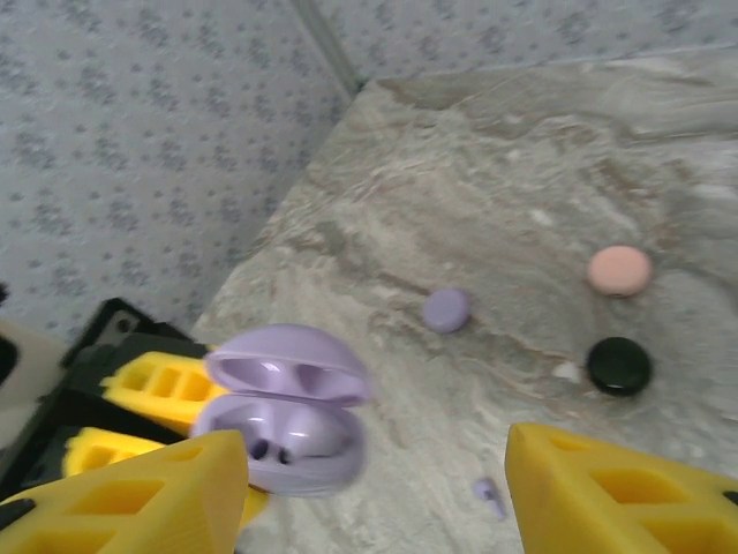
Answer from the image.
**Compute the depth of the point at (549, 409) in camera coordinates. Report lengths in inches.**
about 15.1 inches

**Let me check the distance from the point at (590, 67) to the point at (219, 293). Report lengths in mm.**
about 615 millimetres

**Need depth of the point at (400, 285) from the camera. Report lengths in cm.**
about 53.7 centimetres

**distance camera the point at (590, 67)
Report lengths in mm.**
about 579 millimetres

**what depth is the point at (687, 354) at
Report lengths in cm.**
about 35.3 centimetres

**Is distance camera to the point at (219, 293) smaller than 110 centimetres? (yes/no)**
yes

